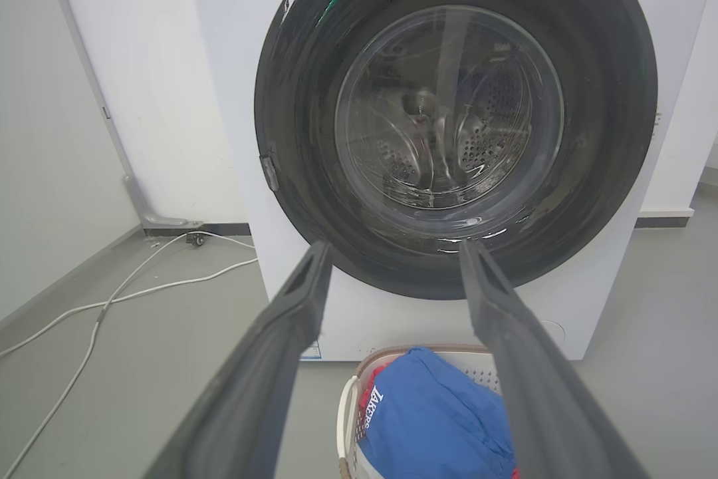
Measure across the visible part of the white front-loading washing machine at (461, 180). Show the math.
Physical size ≈ 60.0 cm
Edges: (239, 180), (649, 180)
Apparent size = 649 − 239 = 410 px
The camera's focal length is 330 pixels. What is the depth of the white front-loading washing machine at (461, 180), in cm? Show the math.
Distance from the camera = focal length × physical size / apparent size = 330 × 60.0 / 410 = 48.3 cm
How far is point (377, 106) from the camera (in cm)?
45.7
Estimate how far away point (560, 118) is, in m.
0.422
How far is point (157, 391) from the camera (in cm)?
65.4
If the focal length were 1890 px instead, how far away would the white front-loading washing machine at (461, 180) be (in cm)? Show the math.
Distance from the camera = focal length × physical size / apparent size = 1890 × 60.0 / 410 = 276.6 cm
